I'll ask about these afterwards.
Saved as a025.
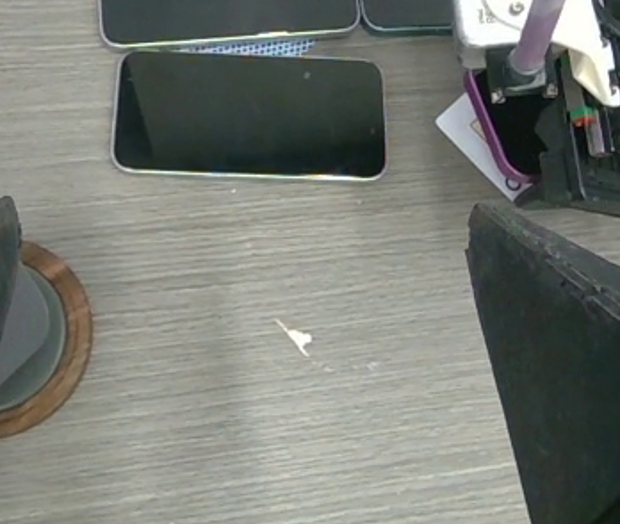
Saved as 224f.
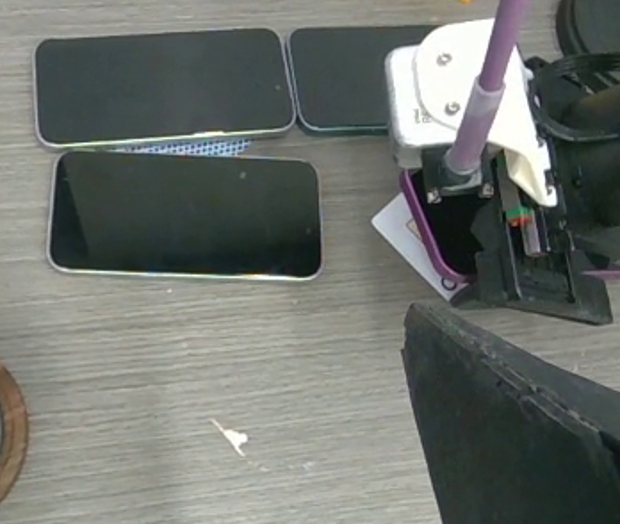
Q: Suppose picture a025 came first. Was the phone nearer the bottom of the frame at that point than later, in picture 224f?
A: No
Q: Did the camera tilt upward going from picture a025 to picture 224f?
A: Yes
